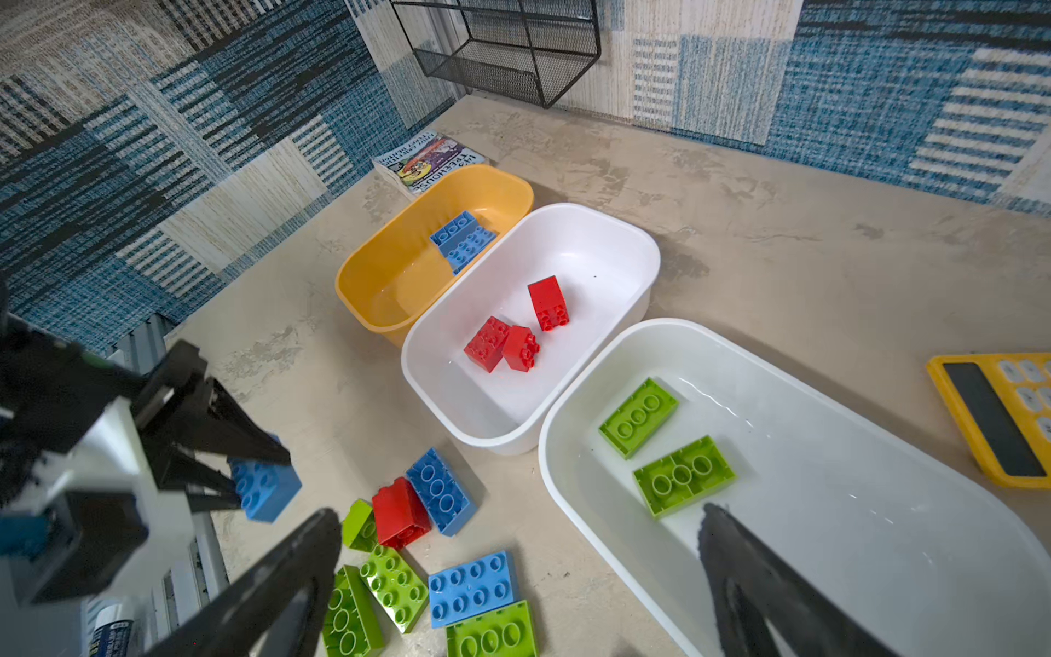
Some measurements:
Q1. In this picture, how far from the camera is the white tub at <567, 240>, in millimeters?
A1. 430 millimeters

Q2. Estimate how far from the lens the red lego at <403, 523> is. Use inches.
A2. 11.8 inches

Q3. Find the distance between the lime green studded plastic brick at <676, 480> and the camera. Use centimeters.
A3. 26.9 centimeters

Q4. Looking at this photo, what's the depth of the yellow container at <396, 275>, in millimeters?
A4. 510 millimeters

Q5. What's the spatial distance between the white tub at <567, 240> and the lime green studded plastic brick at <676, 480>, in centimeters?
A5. 26.1 centimeters

